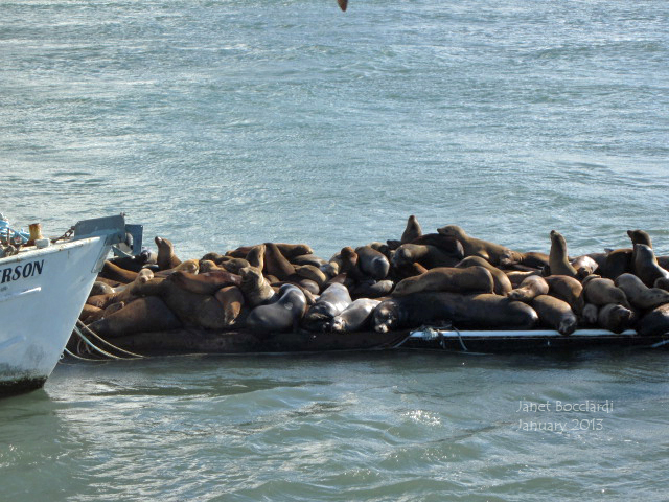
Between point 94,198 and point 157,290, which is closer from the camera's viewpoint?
point 157,290

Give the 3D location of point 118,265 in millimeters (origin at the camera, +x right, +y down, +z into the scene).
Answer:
(-2487, 163, 22125)

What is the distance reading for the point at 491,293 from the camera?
1939 centimetres

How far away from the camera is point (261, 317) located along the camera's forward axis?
61.3 feet

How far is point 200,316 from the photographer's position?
62.0 ft

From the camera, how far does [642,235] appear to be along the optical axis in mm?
20828

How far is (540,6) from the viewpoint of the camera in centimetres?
7137

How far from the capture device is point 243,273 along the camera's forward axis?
19.1 meters

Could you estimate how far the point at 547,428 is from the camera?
15687mm

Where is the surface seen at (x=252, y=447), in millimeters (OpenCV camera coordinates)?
(-648, 1548, 15164)

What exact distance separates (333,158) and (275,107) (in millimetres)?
8120

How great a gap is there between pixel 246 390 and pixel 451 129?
24.9 meters

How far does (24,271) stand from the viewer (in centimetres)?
1590

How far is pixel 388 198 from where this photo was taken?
3287cm

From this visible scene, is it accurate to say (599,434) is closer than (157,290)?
Yes

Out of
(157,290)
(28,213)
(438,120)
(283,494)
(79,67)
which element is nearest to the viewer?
(283,494)

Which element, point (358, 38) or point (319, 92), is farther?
point (358, 38)

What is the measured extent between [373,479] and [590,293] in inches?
219

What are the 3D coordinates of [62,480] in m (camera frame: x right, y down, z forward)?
(-2.04, 1.72, 14.38)

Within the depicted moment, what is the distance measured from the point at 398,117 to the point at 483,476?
2949 cm

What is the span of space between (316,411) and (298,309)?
9.21ft

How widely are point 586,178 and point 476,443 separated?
20.1 metres

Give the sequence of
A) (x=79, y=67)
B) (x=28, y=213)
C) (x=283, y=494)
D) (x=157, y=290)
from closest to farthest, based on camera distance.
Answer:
(x=283, y=494) → (x=157, y=290) → (x=28, y=213) → (x=79, y=67)
